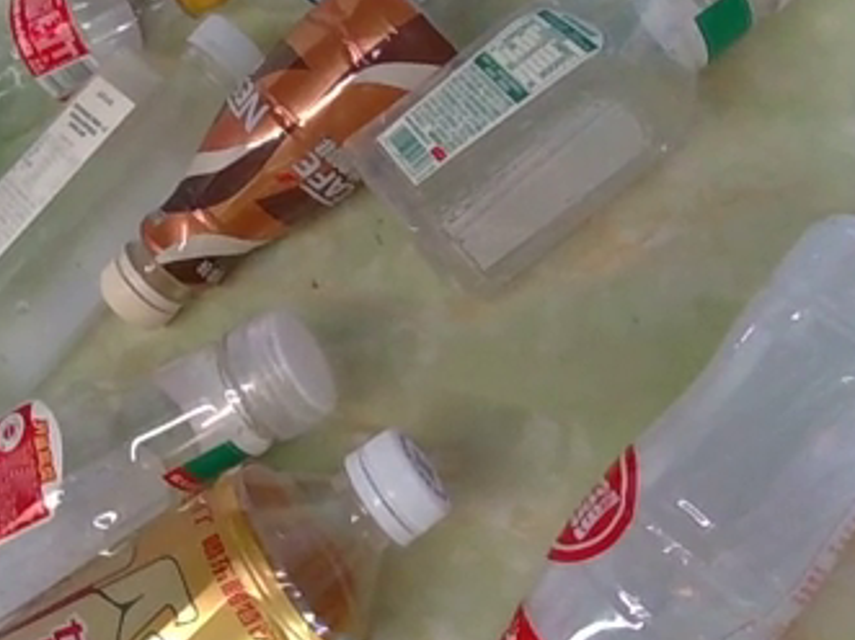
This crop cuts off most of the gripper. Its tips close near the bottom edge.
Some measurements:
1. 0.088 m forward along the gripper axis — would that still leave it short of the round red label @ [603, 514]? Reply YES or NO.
YES
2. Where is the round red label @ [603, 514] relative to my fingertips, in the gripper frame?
right: 0.048 m, down: 0.096 m and forward: 0.123 m
